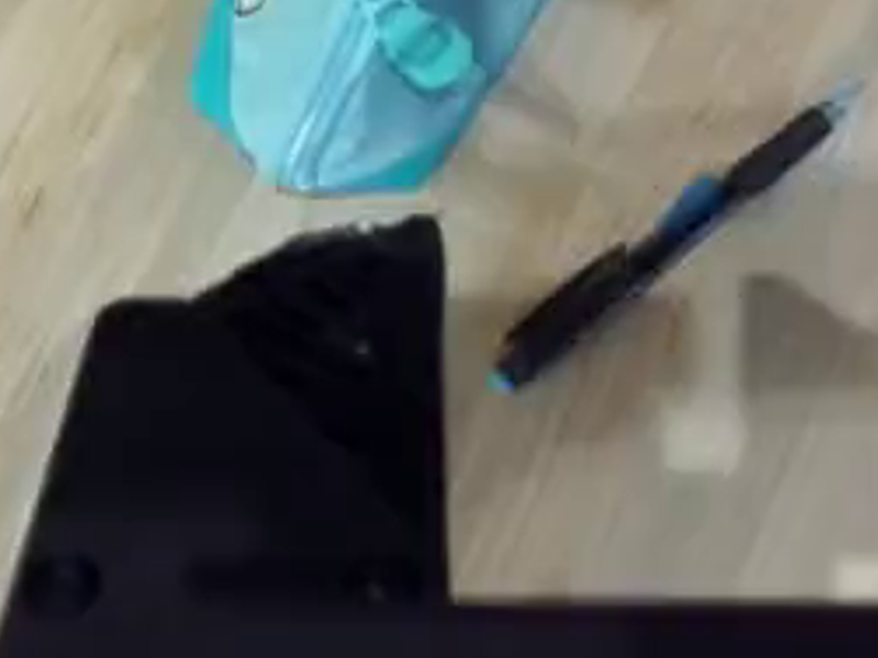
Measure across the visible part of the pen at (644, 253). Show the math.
Real span ≈ 14.4 cm
Edges: (493, 379), (843, 89)
Span in pixels = √((843 - 493)² + (379 - 89)²) = 455 px
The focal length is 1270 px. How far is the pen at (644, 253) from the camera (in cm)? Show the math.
Depth = focal length · real span / span in pixels = 1270 · 14.4 / 455 = 40.2 cm
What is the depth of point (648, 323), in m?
0.39
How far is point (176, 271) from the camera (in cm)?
38.6
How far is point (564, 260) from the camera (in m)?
0.39
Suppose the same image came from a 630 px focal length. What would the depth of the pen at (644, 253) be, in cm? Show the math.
Depth = focal length · real span / span in pixels = 630 · 14.4 / 455 = 19.9 cm
